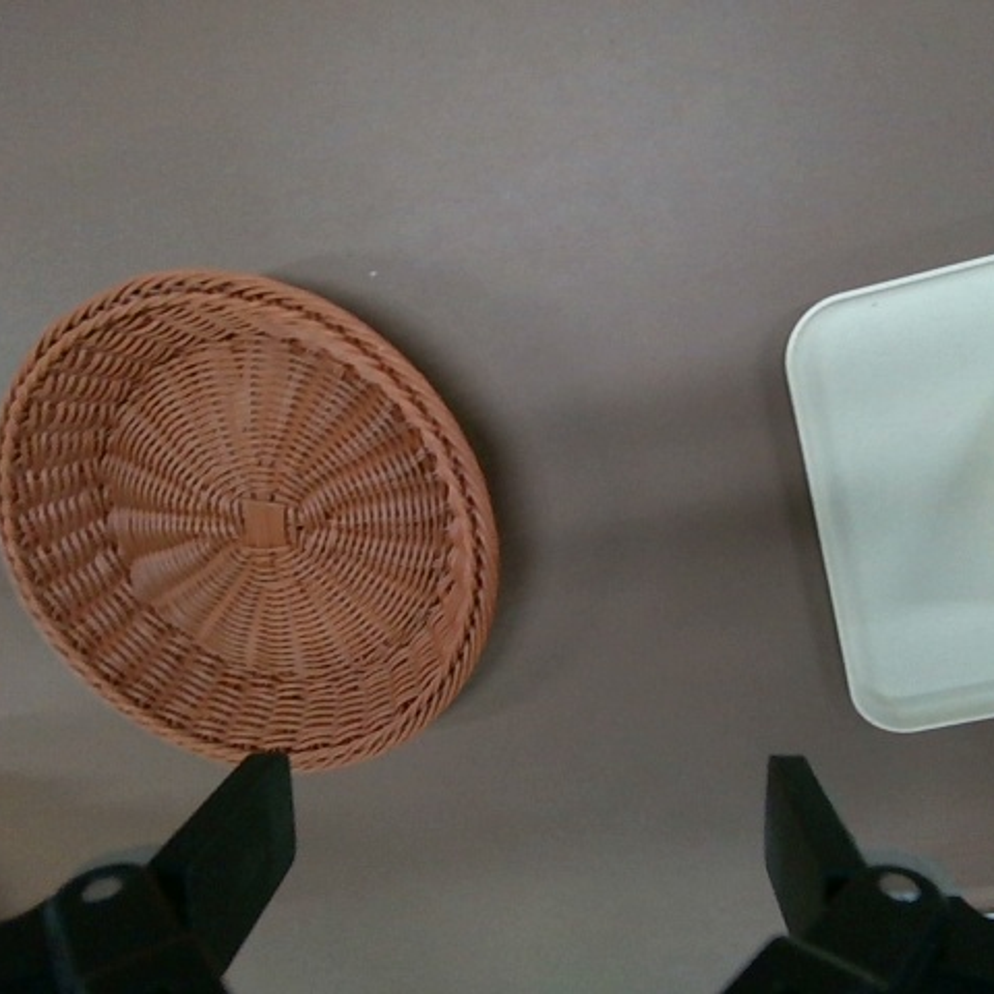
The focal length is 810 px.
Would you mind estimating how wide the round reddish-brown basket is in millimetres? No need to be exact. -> about 289 mm
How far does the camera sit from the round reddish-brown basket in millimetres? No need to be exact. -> about 482 mm
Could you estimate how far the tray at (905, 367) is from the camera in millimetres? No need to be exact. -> about 432 mm
